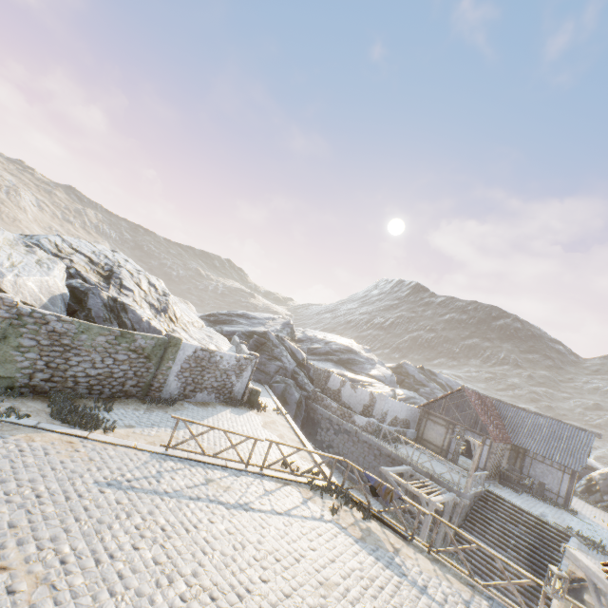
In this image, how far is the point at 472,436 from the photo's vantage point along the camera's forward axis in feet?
76.9

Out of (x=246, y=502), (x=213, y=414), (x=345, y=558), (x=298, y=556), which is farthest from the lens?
(x=213, y=414)

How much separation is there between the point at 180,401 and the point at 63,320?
6.85 meters

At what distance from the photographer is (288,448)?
14.7 m

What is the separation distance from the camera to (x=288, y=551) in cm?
788

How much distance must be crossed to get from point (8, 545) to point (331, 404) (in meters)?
22.7

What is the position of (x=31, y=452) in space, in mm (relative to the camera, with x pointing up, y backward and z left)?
(-3947, -8070, 7225)

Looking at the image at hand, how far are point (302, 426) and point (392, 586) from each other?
19.1 meters

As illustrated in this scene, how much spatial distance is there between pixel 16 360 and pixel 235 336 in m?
20.1

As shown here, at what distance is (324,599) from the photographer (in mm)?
6789

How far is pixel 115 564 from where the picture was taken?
230 inches

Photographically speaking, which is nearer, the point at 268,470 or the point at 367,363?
the point at 268,470

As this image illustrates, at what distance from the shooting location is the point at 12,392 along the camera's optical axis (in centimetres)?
1051

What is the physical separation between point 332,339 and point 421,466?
2393cm

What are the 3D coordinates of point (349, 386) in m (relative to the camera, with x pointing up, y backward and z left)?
(-7.24, -26.80, -3.98)

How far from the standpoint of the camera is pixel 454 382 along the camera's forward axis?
45.1m

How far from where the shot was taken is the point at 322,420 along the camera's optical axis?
26.1 m

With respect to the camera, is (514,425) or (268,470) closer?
(268,470)

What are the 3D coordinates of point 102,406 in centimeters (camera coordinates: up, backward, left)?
(-400, -1190, 790)

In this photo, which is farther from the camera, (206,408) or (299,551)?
(206,408)

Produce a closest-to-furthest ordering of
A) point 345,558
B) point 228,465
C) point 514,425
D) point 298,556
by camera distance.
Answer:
point 298,556, point 345,558, point 228,465, point 514,425

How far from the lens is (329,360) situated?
37969 mm

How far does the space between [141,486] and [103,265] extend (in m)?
17.7
